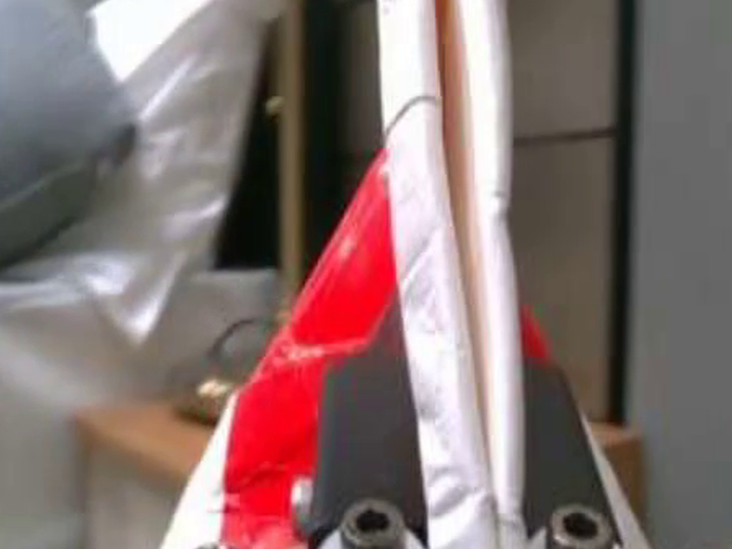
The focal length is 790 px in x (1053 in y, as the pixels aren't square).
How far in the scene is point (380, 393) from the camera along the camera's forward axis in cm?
11.9

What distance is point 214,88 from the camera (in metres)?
0.849

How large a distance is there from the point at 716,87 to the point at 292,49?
14.65 inches

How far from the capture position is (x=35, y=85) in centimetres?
68.4

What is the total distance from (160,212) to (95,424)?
190 millimetres

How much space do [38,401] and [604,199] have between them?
484 millimetres

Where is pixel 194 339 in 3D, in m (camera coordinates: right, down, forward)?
(-0.169, 0.048, 0.788)

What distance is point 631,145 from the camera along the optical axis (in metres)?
0.592

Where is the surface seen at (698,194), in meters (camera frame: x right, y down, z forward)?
(0.231, -0.042, 0.558)

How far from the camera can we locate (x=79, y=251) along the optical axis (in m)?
0.724

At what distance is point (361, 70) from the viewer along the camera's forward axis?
83.3 cm

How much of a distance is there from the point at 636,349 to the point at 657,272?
4.8cm

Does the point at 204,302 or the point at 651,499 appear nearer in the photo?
the point at 651,499

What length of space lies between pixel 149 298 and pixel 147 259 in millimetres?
28

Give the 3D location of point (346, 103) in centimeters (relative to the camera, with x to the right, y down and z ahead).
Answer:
(-2.0, -13.4, 84.0)

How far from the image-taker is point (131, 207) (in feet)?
2.498

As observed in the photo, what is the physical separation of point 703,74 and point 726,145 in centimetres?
4.0

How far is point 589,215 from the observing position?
623 mm

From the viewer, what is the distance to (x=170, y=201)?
0.800 m
